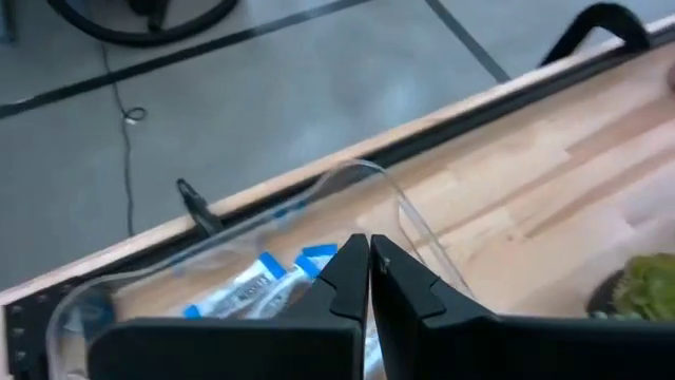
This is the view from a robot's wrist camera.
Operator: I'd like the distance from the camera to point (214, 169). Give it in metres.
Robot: Estimated at 1.384m.
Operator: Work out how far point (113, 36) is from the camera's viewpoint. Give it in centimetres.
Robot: The depth is 159.9cm.
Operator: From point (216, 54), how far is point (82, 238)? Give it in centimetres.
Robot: About 99.8cm, straight-line.
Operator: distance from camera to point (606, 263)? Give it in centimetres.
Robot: 35.1cm.
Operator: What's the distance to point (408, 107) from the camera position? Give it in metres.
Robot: The camera is 1.529m from point (408, 107).
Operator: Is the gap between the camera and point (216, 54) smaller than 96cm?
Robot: No
